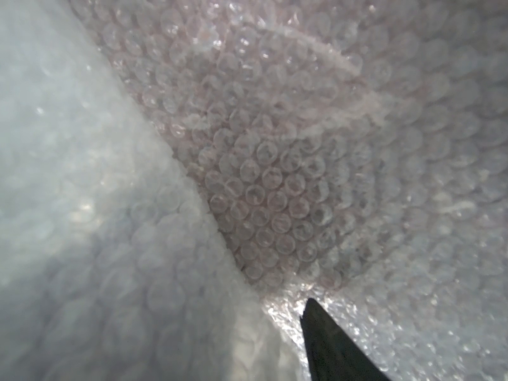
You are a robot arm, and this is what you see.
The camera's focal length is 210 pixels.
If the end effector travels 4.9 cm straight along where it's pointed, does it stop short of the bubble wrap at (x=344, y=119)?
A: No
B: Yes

A

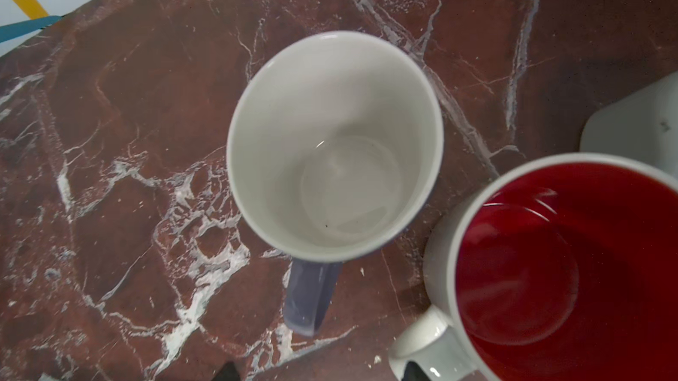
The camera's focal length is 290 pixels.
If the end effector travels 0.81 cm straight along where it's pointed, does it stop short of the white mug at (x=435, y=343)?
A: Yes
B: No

A

